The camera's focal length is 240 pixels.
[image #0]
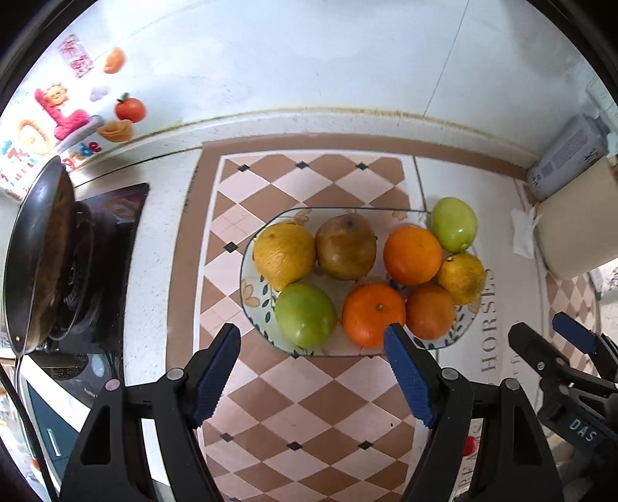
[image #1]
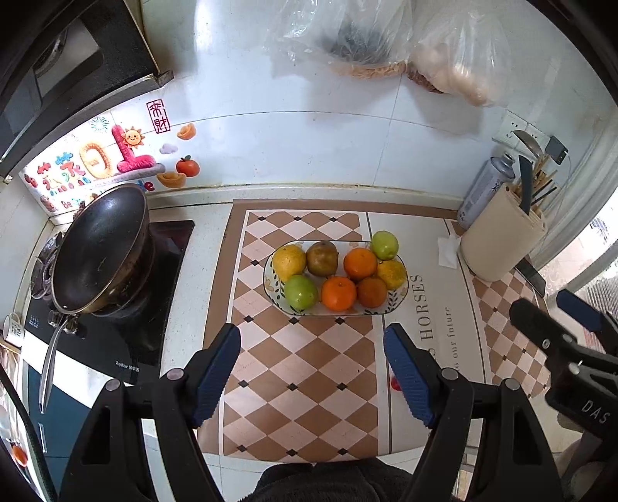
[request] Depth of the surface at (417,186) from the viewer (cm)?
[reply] Maybe 53.5 cm.
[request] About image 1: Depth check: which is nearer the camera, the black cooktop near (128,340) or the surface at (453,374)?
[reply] I'd say the surface at (453,374).
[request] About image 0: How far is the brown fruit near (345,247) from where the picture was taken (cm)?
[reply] Around 20.1 cm.
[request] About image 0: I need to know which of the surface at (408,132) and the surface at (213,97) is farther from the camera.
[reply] The surface at (408,132), by depth.
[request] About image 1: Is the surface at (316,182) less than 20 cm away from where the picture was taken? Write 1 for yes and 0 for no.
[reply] 0
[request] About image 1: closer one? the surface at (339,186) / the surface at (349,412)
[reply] The surface at (349,412) is closer to the camera.
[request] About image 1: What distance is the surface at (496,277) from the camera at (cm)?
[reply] Looks like 44.7 cm.
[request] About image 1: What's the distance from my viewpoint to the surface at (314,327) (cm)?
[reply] I'd estimate 40.9 cm.
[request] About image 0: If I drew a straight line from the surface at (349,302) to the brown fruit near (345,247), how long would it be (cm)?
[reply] Estimated: 5.0 cm.
